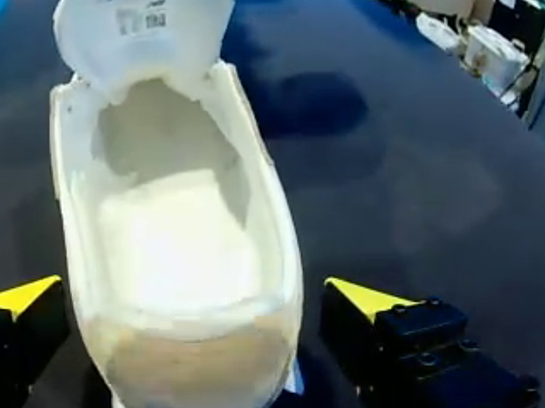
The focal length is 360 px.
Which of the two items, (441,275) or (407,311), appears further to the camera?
(441,275)

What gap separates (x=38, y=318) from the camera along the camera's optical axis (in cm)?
8.0

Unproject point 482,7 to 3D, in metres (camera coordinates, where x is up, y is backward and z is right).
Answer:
(1.449, -2.267, 1.820)

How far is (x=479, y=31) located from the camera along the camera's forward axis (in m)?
1.891

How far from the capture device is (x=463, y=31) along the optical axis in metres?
2.280

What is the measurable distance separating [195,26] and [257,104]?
0.566ft

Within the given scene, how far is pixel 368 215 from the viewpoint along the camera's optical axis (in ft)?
0.809

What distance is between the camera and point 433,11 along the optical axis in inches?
91.50

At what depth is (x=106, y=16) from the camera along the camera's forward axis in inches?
4.64

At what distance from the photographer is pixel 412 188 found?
26.6cm

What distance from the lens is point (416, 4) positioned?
2.101 metres

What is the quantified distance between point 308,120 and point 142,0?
199 millimetres

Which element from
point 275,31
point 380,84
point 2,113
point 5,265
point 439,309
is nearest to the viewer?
point 439,309

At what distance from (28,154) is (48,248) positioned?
10.1 cm

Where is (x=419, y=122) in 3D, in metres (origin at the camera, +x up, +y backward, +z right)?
(0.071, -0.319, 0.143)

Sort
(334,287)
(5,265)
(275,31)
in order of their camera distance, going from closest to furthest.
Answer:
(334,287)
(5,265)
(275,31)

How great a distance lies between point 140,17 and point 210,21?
0.030 m

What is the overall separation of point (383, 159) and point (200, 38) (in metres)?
0.188

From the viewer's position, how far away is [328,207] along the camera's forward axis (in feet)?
0.814

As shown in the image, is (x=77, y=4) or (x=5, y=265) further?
(x=5, y=265)

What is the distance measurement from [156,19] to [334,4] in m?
0.445

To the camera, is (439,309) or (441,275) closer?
(439,309)

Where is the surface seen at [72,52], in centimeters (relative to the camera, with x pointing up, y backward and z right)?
(5.8, -11.6, -7.7)
